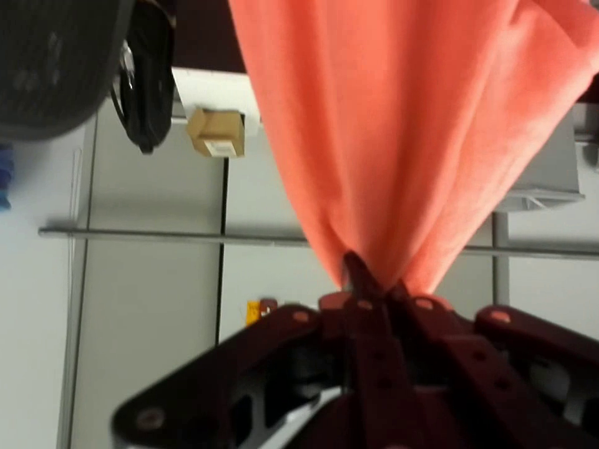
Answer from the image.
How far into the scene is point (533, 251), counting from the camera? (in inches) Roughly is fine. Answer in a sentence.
The distance from the camera to point (533, 251) is 89 inches.
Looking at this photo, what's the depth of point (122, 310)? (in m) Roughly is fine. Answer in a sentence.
The camera is separated from point (122, 310) by 2.31 meters.
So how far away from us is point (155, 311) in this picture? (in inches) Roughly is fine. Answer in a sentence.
The distance between the lens and point (155, 311) is 91 inches.
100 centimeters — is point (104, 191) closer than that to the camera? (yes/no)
No
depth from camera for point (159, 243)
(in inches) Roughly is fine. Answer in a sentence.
From the lens, point (159, 243) is about 93 inches away.
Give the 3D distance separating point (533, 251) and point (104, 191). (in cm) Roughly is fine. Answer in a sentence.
The straight-line distance between point (533, 251) and point (104, 191) is 222 centimeters.
